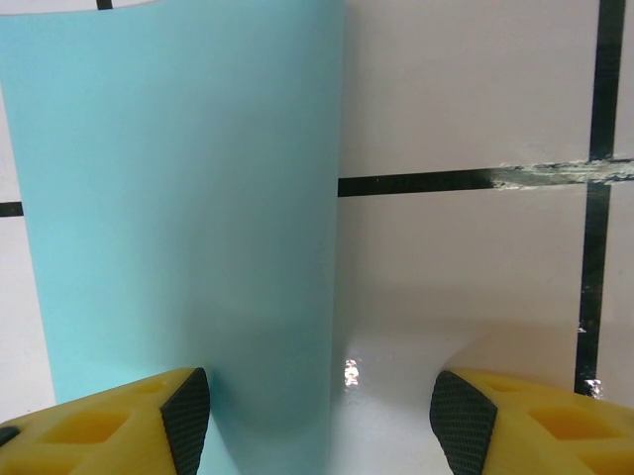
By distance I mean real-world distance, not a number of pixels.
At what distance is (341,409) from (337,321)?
24 mm

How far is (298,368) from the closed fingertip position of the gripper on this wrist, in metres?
0.008

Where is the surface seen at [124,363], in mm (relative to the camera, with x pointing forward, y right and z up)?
(109, -54, -34)

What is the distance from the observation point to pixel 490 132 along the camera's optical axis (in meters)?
0.074

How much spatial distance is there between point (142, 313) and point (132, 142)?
4.4 centimetres

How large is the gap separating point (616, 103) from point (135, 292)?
0.371 ft

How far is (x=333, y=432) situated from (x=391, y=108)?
0.079 meters

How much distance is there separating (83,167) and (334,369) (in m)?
0.080

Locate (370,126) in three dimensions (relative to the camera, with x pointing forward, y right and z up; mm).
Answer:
(79, 11, 23)

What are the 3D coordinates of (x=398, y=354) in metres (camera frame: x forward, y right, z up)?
(0.090, 0.019, -0.026)

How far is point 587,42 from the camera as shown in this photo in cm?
6.7

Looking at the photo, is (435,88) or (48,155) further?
(48,155)

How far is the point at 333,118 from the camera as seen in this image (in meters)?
0.080

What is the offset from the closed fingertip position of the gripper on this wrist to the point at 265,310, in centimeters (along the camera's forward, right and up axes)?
(0.2, -1.4, 1.8)

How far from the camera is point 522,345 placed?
8.3 cm

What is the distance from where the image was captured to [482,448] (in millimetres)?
71

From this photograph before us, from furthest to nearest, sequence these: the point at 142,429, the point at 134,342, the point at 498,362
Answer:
the point at 134,342 → the point at 498,362 → the point at 142,429

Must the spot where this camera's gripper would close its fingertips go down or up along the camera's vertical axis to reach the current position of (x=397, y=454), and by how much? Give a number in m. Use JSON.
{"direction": "down", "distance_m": 0.018}

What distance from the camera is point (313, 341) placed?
0.308 ft

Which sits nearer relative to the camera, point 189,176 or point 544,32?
point 544,32

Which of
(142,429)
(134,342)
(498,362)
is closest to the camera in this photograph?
(142,429)

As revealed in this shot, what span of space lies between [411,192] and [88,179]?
0.259 feet

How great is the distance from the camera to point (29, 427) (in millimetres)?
65

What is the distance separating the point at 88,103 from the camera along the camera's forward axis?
93 mm

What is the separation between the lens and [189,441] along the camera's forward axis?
3.24 inches

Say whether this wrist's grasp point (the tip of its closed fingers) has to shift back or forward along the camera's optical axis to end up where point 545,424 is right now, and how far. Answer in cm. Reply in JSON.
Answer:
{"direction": "back", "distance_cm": 2.3}
